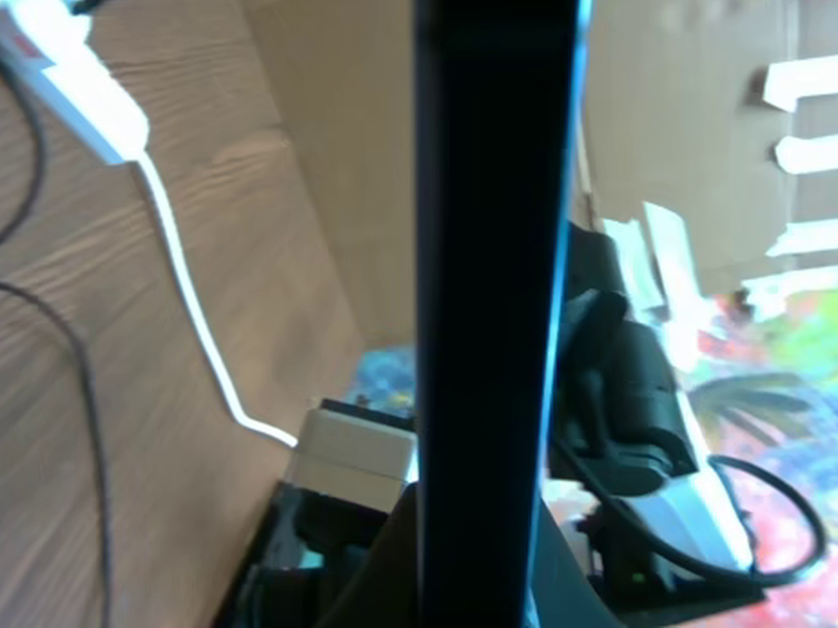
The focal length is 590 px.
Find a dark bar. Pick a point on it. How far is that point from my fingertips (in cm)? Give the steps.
Where the fingertips would meet: pixel (440, 511), depth ≈ 9.5 cm
Dark bar: pixel (499, 22), depth ≈ 4.0 cm
Ahead = object depth − fingertip depth = 4.0 − 9.5 = -5.5 cm
Right of the fingertips ≈ 0.5 cm
Down from the fingertips ≈ -5.3 cm
Distance = √(ahead² + right² + down²) = √((-5.5)² + 0.5² + (-5.3)²) = 7.7 cm
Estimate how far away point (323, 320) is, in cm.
93.1
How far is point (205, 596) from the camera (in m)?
0.56
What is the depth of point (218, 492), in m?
0.60
